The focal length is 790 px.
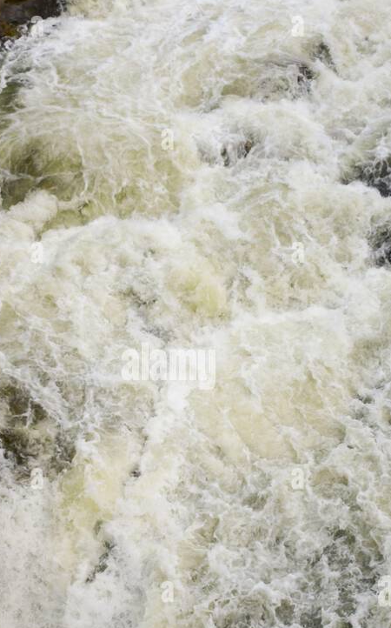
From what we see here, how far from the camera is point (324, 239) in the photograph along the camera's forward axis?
1009 cm

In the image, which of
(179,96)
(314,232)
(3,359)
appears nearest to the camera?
(3,359)

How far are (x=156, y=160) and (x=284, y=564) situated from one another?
5.93 m

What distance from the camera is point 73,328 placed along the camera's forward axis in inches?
351

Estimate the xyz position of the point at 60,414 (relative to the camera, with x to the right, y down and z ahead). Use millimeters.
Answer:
(-1419, 1054, 8139)

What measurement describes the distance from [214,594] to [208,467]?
1349 mm

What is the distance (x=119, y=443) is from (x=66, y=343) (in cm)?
145

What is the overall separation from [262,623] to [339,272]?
4.49 m

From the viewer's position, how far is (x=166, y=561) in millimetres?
7195

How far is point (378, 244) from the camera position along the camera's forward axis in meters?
10.1

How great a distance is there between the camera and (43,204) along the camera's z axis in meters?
10.3

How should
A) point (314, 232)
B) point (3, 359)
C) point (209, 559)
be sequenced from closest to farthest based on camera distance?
point (209, 559)
point (3, 359)
point (314, 232)

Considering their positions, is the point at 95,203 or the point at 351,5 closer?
the point at 95,203

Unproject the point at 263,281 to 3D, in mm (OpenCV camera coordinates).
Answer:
(818, -376, 9607)

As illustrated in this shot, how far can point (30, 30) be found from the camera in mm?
13457

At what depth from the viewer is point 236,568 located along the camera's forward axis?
7195mm

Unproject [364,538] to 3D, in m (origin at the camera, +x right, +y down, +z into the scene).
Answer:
(1.62, 2.15, 7.37)

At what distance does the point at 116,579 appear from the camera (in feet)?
23.5

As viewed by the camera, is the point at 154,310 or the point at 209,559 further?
the point at 154,310

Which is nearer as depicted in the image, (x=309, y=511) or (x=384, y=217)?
(x=309, y=511)

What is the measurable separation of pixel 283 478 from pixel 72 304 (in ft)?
10.5

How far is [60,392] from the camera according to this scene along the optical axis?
328 inches

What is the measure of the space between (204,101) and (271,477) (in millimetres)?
6399
